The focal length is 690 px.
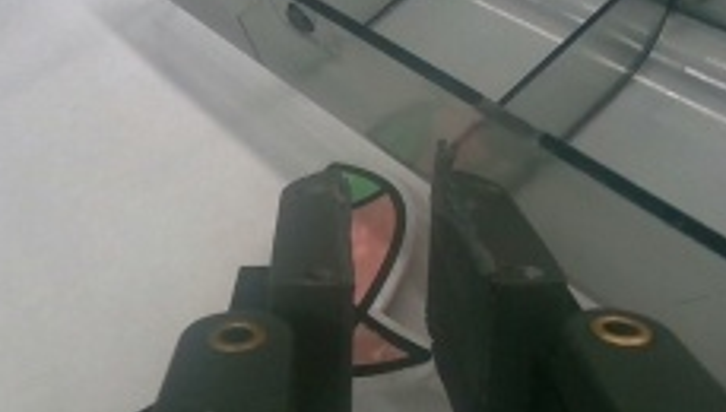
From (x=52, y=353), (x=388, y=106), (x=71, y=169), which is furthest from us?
(x=71, y=169)

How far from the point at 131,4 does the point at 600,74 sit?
0.135 m

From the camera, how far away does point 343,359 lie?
7.7 cm

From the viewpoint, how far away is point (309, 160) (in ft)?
0.493

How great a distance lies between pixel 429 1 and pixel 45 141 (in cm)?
10.3

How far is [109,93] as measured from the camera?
0.587 ft

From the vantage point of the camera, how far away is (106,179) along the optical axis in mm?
161

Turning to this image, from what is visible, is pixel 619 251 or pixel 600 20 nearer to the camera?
pixel 619 251

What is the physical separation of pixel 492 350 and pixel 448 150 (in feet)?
0.115

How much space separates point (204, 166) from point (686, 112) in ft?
0.329

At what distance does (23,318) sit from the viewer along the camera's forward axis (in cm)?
14.3

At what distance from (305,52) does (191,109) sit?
5.3 centimetres

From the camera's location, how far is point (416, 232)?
0.126 metres

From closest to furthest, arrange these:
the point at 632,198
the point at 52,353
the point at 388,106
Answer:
the point at 632,198, the point at 388,106, the point at 52,353

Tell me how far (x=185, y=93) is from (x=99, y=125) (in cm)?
2.4

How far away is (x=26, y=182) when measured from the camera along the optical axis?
167 mm

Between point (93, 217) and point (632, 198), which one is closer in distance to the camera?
point (632, 198)

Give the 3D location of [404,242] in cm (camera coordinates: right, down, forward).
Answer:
(0.7, 0.7, 12.6)

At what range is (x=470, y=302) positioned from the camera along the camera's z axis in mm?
78

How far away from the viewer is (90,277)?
0.479 feet

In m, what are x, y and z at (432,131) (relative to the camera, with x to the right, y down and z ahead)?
(0.010, -0.011, 0.100)

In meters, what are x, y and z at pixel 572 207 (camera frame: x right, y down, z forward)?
(0.026, 0.000, 0.086)

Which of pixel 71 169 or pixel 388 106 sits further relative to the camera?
pixel 71 169
